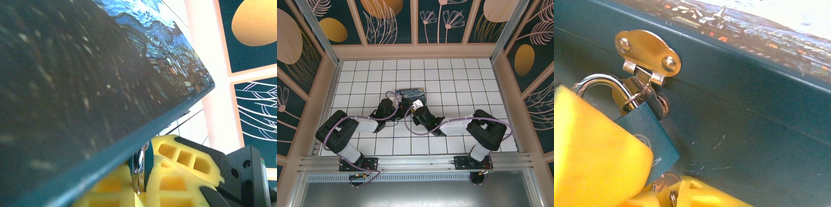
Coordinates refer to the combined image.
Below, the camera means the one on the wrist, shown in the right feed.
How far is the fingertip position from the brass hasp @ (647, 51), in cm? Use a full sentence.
The Euclidean distance from the gripper fingertips to the brass hasp @ (647, 51) is 6.1 cm.
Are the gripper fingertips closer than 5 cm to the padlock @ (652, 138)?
Yes.
